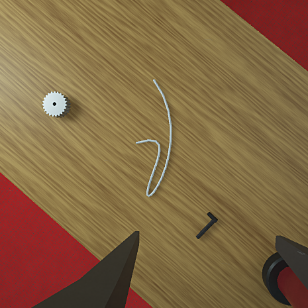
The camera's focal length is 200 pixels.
Q1. Estimate the real-world distance between the gear at [56, 105] and the hex key at [208, 225]. Measure in cm. Format: JSON
A1. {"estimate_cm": 35.7}

Q2. Depth estimate for pixel [285, 122], please. Measure in cm. Format: JSON
A2. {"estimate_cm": 35.5}

Q3. Say how far pixel [148, 238] is from pixel [146, 218]. Measure in cm. Format: JSON
A3. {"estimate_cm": 3.8}

Q4. Based on this photo, what's the distance between pixel [285, 122] and pixel [263, 107]? Measure in cm. Format: JSON
A4. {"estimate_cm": 4.7}

Q5. Does the hex key at [208, 225] fall at a range of less than 20 cm from the camera? Format: JSON
A5. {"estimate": false}

